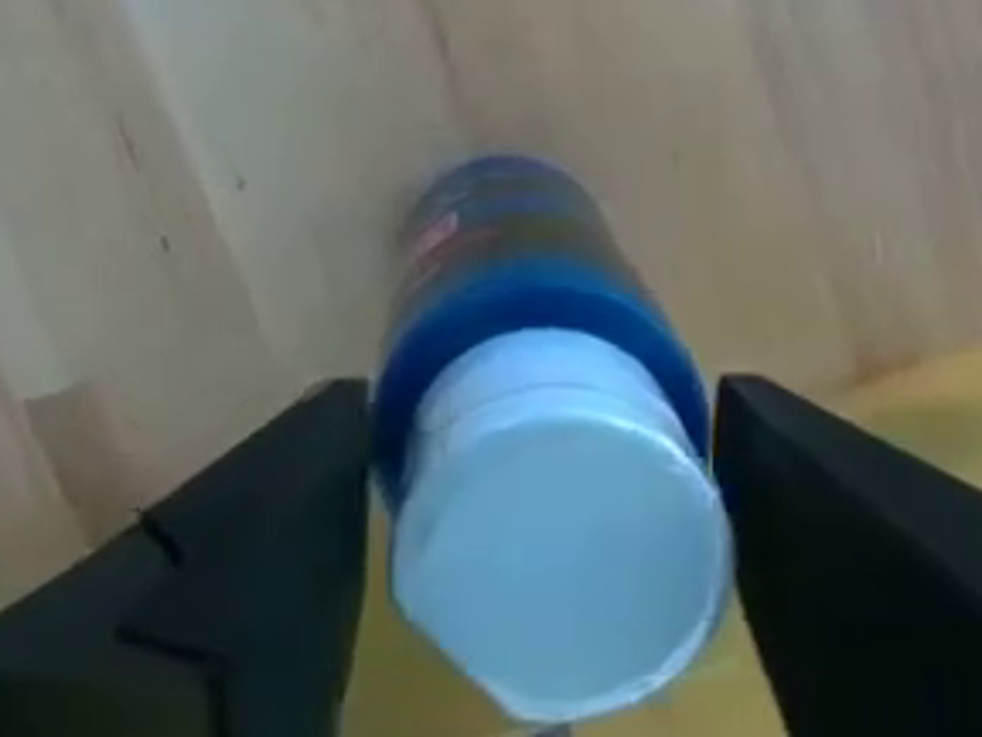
A gripper closing on the white cap at pixel 560,540 needs an opening of about 25 mm.
